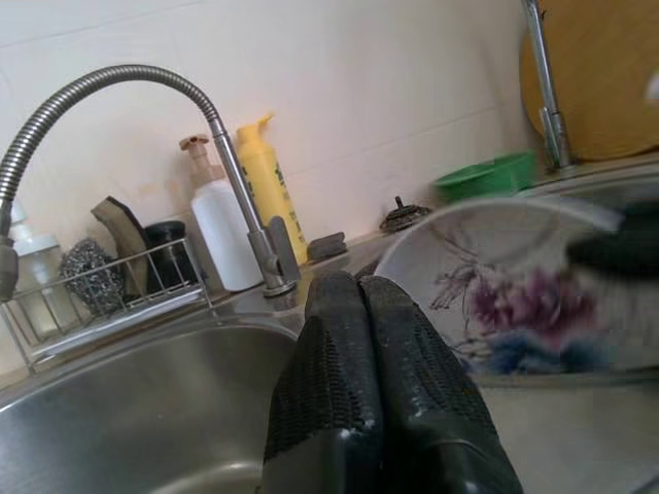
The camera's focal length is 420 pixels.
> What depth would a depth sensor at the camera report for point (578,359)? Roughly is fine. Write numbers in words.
Twenty-three centimetres.
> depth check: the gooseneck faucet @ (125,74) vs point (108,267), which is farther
Point (108,267).
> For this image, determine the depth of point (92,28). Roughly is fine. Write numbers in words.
Forty-seven centimetres.
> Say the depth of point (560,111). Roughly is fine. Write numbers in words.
Fifty-seven centimetres.
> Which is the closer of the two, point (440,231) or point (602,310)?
Point (602,310).
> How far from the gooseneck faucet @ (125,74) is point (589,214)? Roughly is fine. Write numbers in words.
Thirty-six centimetres.
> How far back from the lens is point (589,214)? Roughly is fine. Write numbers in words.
Twenty-one centimetres.
